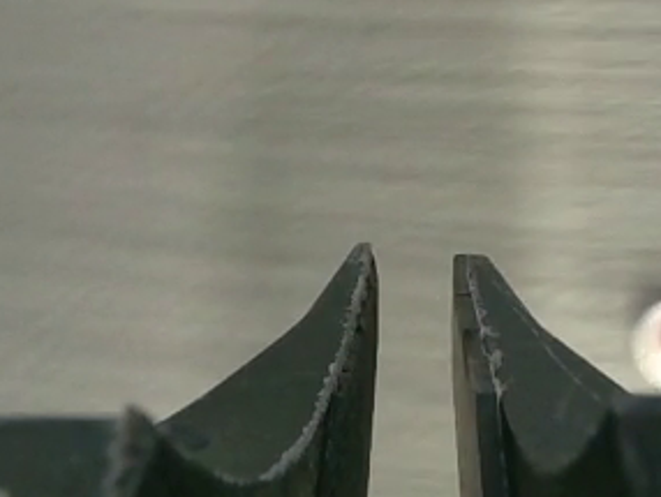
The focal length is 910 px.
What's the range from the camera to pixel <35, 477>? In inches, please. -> 1.4in
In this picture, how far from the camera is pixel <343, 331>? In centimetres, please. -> 10.8cm
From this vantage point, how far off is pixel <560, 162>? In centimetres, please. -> 27.4cm
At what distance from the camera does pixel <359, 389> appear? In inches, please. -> 4.0in
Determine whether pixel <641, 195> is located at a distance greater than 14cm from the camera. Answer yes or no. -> yes
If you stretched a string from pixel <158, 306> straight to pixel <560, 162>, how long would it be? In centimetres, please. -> 13.7cm
